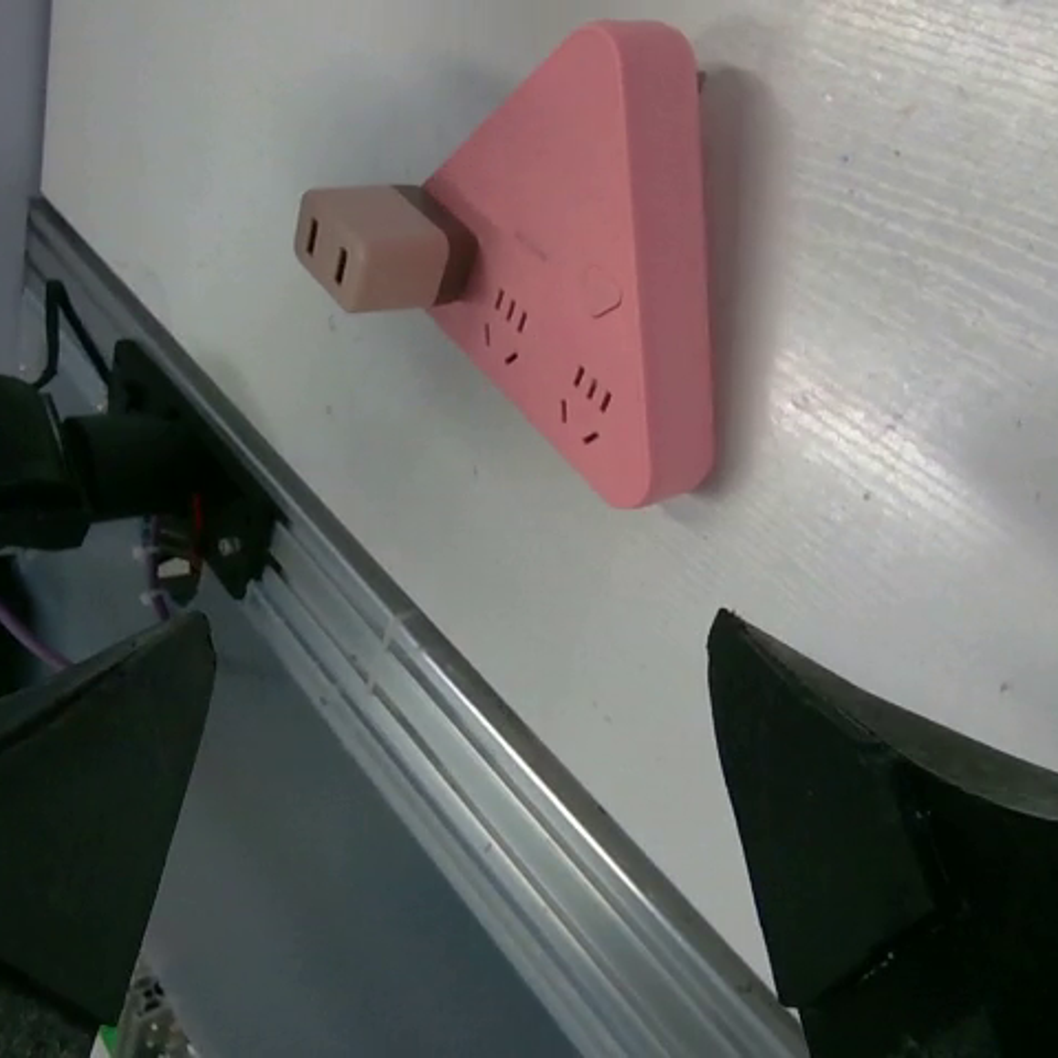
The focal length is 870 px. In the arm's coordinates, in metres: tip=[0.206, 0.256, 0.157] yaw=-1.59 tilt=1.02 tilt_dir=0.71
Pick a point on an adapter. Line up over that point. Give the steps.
Adapter: at (549, 247)
Where the gripper would land: (847, 524)
Gap right in the picture ≈ -0.077 m
Gap up in the picture ≈ 0.079 m
Picture right, in the arm's axes = (cos(yaw), sin(yaw)) = (cos(-1.59), sin(-1.59)) = (-0.019, -1.000)
Picture up, in the arm's axes = (-sin(yaw), cos(yaw)) = (1.000, -0.019)
Move = gap right × picture right + gap up × picture up = -0.077 × (-0.019, -1.000) + 0.079 × (1.000, -0.019) = (0.080, 0.075) m
Target = tip + move = (0.206, 0.256) + (0.080, 0.075) = (0.286, 0.331) m
Length of the move = √(0.080² + 0.075²) = 0.110 m
Lined up already (within 0.02 m)? 0.110 ≥ 0.02, so no
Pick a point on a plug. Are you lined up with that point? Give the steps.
Plug: at (384, 247)
Where the gripper would land: (847, 524)
Gap right in the picture ≈ -0.114 m
Gap up in the picture ≈ 0.080 m
Picture right, in the arm's axes = (cos(yaw), sin(yaw)) = (cos(-1.59), sin(-1.59)) = (-0.019, -1.000)
Picture up, in the arm's axes = (-sin(yaw), cos(yaw)) = (1.000, -0.019)
Move = gap right × picture right + gap up × picture up = -0.114 × (-0.019, -1.000) + 0.080 × (1.000, -0.019) = (0.082, 0.112) m
Target = tip + move = (0.206, 0.256) + (0.082, 0.112) = (0.288, 0.368) m
Length of the move = √(0.082² + 0.112²) = 0.139 m
Lined up (within 0.02 m)? 0.139 ≥ 0.02, so no
